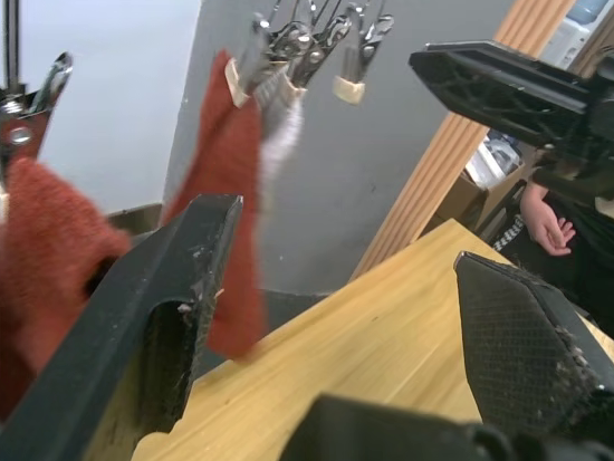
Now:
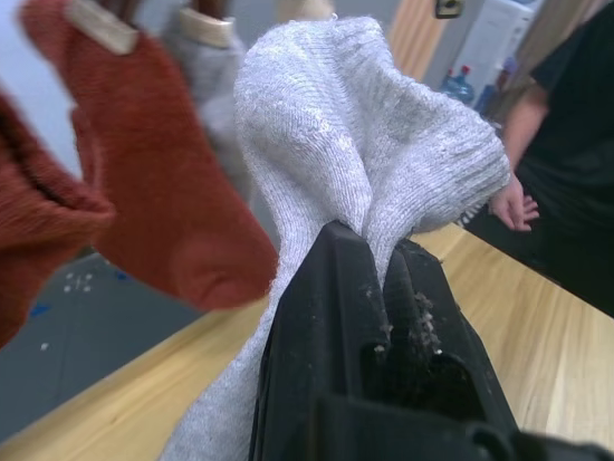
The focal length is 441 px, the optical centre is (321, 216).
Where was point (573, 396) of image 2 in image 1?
hidden
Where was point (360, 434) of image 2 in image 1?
on the gripper
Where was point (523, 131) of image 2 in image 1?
hidden
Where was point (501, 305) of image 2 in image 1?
hidden
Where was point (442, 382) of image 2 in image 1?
on the gripper
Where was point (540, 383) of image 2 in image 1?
hidden
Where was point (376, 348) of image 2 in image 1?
on the gripper
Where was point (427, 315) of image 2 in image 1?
on the gripper
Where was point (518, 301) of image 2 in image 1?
hidden
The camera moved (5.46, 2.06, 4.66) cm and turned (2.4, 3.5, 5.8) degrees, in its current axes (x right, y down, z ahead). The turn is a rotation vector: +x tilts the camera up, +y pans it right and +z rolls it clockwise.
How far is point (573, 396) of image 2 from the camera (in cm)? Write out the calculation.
In image 1: hidden, so can't triangulate
Estimated depth ≈ 36.5 cm
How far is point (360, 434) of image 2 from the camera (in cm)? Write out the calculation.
In image 1: it moves with the camera, so can't triangulate
Estimated depth ≈ 4.7 cm
